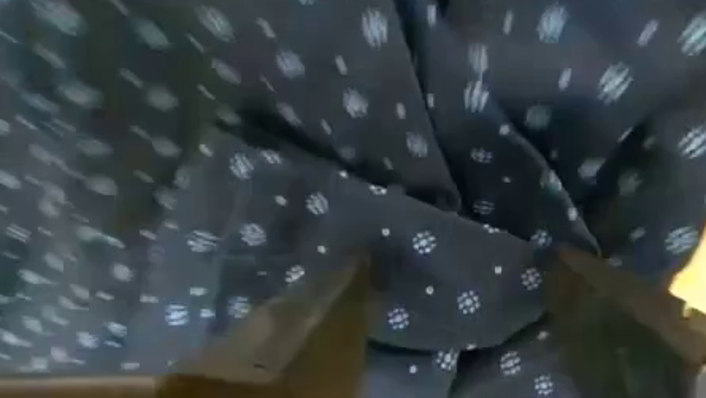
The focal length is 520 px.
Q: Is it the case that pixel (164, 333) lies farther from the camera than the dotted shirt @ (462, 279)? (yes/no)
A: Yes
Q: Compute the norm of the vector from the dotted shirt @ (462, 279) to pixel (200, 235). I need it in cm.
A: About 6.7 centimeters.
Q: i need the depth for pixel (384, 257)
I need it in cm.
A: Close to 11.2 centimeters.
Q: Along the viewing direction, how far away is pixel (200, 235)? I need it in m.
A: Around 0.135 meters.
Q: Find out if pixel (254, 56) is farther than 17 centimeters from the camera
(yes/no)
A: No
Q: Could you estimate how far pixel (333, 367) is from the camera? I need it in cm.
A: Looks like 7.8 centimeters.
